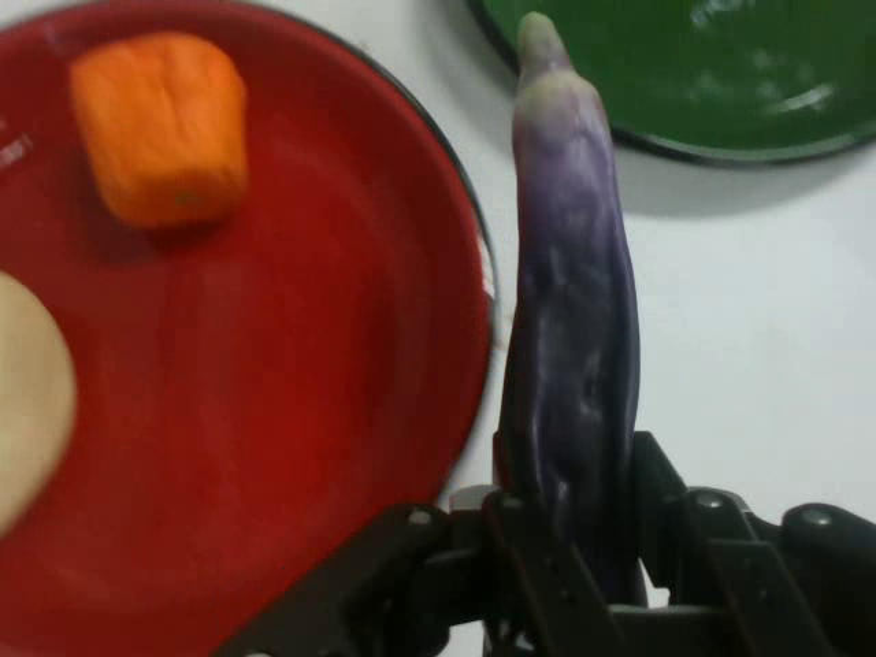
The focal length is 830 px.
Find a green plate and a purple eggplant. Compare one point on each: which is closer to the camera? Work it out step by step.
Green plate: at (731, 81), depth ≈ 33.4 cm
Purple eggplant: at (564, 438), depth ≈ 16.4 cm
Compare the depths: 16.4 < 33.4
Closer to the camera: purple eggplant
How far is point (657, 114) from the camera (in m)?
0.33
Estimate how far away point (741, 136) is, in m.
0.32
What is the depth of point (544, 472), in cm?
16.4
